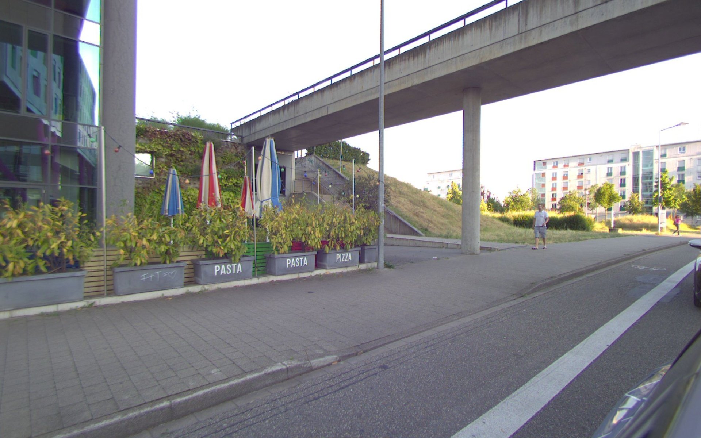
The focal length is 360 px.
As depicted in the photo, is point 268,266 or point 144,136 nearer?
point 268,266

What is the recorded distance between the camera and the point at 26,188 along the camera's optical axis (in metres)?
11.3

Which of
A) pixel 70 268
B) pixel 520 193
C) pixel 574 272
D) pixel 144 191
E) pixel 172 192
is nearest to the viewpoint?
pixel 70 268

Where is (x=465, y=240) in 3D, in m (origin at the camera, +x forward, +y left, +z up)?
(12.44, -4.11, -0.85)

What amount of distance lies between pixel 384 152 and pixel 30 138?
11143 millimetres

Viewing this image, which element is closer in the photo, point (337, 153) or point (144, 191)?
point (144, 191)

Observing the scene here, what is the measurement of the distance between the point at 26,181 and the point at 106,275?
845 cm

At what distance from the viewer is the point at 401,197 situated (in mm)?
25905

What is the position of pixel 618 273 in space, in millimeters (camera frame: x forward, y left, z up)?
(8853, -6668, -1391)

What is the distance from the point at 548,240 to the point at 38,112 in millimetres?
20578

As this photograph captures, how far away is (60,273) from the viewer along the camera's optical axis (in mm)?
4986

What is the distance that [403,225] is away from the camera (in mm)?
20865

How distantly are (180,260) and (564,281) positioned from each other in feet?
26.2

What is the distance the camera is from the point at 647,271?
9333 mm

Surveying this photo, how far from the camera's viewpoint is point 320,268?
316 inches

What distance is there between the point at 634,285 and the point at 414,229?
13.0 m

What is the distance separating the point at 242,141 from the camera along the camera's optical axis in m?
22.1

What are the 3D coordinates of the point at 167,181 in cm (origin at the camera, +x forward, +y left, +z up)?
(1563, 768, 139)

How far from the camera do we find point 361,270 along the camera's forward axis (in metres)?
8.49

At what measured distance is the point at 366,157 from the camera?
3184 cm

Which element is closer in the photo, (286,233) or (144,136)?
(286,233)

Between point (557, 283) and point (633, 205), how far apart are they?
8218 cm

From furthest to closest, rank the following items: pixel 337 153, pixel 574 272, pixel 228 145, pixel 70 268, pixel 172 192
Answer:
1. pixel 337 153
2. pixel 228 145
3. pixel 172 192
4. pixel 574 272
5. pixel 70 268
